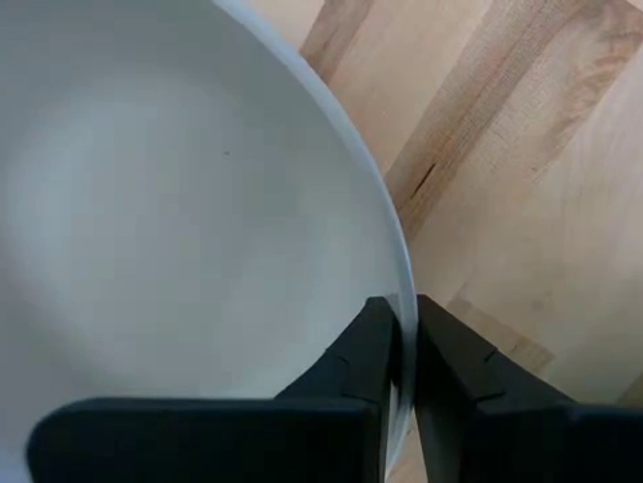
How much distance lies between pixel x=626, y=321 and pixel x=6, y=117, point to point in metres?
0.22 metres
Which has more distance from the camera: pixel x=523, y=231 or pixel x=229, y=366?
Pixel x=229, y=366 lies farther out.
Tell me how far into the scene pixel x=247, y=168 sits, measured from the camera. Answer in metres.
The camera is 0.14 metres from pixel x=247, y=168.
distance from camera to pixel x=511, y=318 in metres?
0.15 metres, roughly.
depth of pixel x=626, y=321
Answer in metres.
The depth is 0.14 metres.
